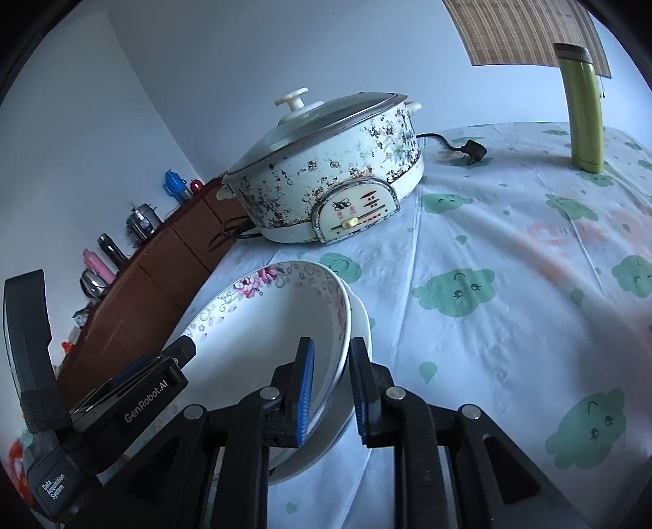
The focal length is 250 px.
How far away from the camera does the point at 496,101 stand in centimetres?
96.6

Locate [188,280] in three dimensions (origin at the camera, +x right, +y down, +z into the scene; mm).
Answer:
(-1084, -3, 1721)

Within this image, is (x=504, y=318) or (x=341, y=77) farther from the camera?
(x=341, y=77)

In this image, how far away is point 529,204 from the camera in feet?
0.629

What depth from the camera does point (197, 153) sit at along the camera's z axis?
6.578 ft

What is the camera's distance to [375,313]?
0.626 ft

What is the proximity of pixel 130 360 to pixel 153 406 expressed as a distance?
1.773m

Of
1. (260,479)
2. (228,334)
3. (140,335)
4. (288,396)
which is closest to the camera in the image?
(260,479)

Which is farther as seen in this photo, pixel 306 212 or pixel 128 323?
pixel 128 323

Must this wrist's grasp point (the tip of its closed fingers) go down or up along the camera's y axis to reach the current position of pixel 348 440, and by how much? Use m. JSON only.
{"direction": "down", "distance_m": 0.061}

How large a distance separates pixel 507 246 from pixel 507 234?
0.054 feet

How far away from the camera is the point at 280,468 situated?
0.085 meters

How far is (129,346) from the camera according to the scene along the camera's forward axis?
49.80 inches

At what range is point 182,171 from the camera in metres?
2.047

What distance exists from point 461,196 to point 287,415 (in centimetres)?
28.2

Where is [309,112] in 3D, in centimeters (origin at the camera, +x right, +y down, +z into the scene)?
(-2.5, -21.6, 26.9)

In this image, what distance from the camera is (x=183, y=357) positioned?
15.1cm

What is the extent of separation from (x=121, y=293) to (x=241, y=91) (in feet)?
5.570

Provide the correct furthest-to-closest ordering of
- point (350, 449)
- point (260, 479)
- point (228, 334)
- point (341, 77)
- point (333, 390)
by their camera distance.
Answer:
point (341, 77) > point (228, 334) > point (350, 449) > point (333, 390) > point (260, 479)

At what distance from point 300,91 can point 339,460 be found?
0.393 metres

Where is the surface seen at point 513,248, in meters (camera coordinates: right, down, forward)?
(0.157, -0.027, 0.169)

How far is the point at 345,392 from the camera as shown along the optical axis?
107mm

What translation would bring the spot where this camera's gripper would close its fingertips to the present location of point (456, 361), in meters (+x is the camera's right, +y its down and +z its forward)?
(0.078, 0.014, 0.006)

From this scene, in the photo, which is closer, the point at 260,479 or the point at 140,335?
the point at 260,479

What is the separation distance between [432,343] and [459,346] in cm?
1.9

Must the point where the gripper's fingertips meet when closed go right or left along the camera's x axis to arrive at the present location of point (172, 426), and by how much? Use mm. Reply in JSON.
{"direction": "left", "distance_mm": 50}

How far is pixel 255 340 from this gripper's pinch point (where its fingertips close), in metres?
0.087
